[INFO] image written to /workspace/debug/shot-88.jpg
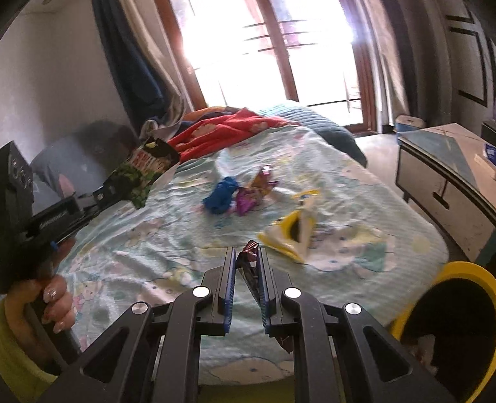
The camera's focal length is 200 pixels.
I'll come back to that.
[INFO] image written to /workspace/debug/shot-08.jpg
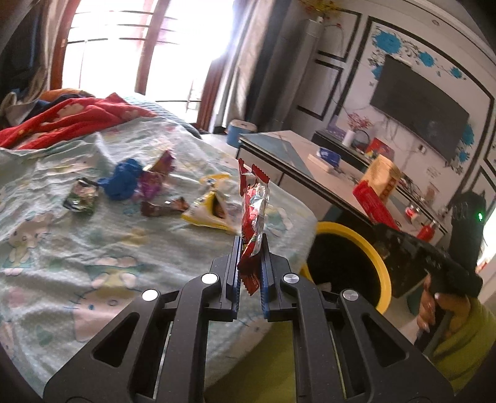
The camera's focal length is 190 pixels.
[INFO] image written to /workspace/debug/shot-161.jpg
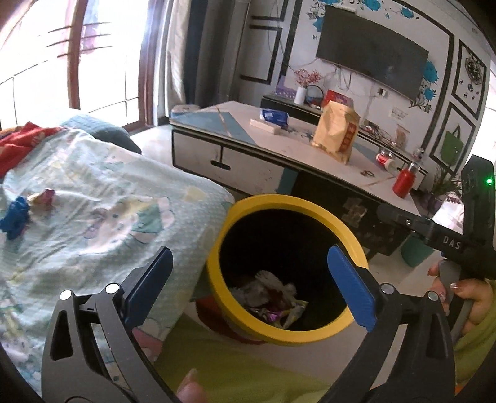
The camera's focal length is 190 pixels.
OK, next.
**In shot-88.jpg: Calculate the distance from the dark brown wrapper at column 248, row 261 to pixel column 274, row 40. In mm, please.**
1836 millimeters

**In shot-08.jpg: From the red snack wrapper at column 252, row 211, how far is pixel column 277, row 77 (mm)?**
2461 millimeters

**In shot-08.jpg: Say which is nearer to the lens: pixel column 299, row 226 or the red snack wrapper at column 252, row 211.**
The red snack wrapper at column 252, row 211

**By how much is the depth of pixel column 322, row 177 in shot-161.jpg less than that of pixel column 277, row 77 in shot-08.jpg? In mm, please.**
1315 millimeters

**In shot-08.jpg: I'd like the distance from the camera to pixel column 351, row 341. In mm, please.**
46 millimeters

